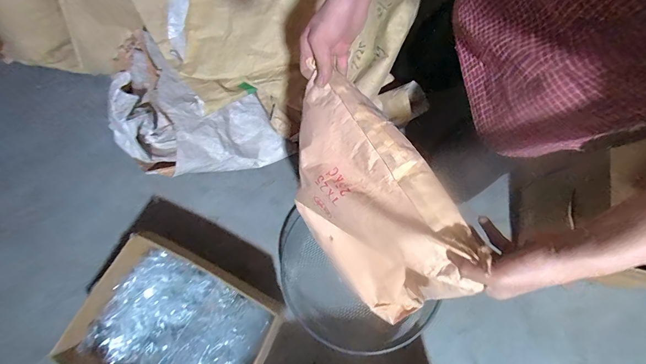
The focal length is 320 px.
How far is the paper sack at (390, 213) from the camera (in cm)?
58.1
